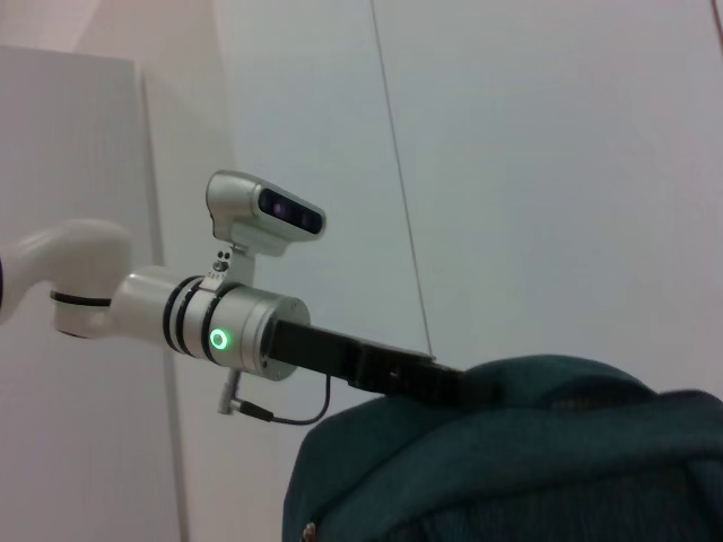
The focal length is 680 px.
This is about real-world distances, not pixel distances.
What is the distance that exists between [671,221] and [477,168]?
220 millimetres

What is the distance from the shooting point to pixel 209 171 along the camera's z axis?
123.9 cm

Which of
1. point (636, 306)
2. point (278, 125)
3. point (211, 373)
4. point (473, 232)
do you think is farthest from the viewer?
point (211, 373)

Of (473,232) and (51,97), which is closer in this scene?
(473,232)

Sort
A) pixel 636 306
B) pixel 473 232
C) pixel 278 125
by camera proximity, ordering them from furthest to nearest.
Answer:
1. pixel 278 125
2. pixel 473 232
3. pixel 636 306

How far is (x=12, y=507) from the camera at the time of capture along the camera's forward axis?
4.111ft

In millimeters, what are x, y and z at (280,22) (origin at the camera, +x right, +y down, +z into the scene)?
(-133, -378, 1032)

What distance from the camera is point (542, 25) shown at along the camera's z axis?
0.673m

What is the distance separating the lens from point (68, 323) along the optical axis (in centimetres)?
50.5

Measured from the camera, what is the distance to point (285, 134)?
1035 millimetres

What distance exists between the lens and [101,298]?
1.644ft

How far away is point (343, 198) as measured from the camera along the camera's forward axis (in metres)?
0.925

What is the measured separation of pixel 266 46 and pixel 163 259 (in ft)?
1.837

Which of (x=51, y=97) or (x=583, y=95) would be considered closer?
(x=583, y=95)

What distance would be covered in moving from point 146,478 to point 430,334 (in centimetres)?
83.8

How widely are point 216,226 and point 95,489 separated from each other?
41.82 inches

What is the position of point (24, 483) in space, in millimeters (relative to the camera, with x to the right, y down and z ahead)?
(-635, 387, 1268)

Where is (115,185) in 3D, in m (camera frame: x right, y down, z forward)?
(-0.527, -0.183, 1.428)

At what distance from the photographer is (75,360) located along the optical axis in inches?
52.76

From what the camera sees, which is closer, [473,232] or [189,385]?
[473,232]

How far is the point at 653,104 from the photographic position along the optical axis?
1.949 ft

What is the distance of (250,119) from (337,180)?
0.265 meters

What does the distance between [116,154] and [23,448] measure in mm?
608
